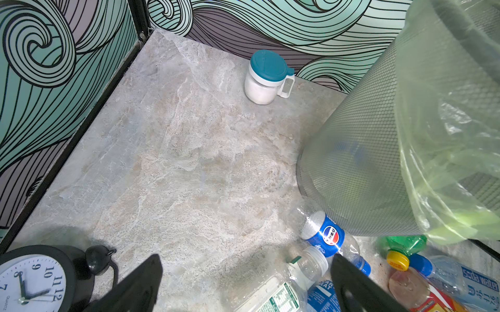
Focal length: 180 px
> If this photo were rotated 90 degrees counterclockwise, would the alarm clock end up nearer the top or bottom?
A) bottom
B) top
A) bottom
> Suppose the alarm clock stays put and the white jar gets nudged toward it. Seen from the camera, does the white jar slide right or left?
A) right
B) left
B) left
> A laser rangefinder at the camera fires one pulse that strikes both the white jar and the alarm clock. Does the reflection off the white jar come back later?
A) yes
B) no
A) yes
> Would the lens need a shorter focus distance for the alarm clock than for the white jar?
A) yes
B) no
A) yes
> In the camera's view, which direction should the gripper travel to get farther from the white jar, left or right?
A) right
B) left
B) left
